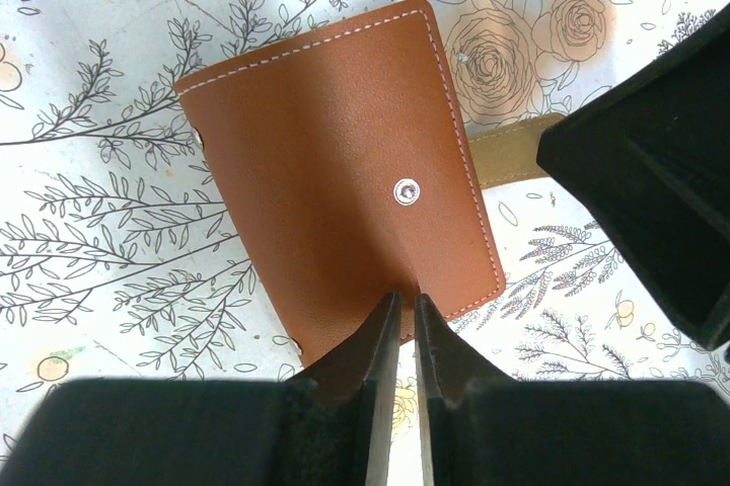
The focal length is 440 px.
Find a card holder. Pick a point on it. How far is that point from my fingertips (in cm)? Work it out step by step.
Where the fingertips would meet: pixel (407, 302), depth ≈ 14.9 cm
Card holder: pixel (316, 152), depth ≈ 12.8 cm
Forward = object depth - fingertip depth = 12.8 - 14.9 = -2.1 cm
Right of the fingertips ≈ -2.6 cm
Down from the fingertips ≈ -4.7 cm
Straight-line distance = √(forward² + right² + down²) = √((-2.1)² + (-2.6)² + (-4.7)²) = 5.8 cm
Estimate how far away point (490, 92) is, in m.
0.163
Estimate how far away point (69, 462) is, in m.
0.030
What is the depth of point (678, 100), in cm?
9.4
